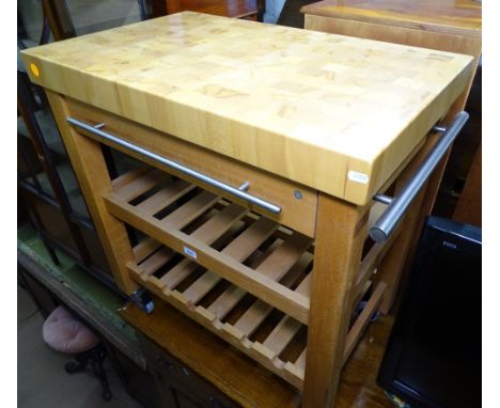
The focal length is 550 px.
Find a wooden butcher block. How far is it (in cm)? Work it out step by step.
Pixel: (263, 92)
Opposite edges: (22, 57), (439, 118)
Size in pixels = √((439 - 22)² + (118 - 57)²) = 421 px
Actual size ≈ 75.7 cm
Depth = focal length × actual size / size in pixels = 550 × 75.7 / 421 = 98.9 cm
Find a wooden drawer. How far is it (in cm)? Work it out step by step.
Pixel: (211, 167)
Opposite edges: (67, 105), (315, 216)
Size in pixels = √((315 - 67)² + (216 - 105)²) = 272 px
Actual size ≈ 49.4 cm
Depth = focal length × actual size / size in pixels = 550 × 49.4 / 272 = 99.9 cm
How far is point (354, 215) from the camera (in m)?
0.88
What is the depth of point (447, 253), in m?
1.00
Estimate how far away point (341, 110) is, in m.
0.91
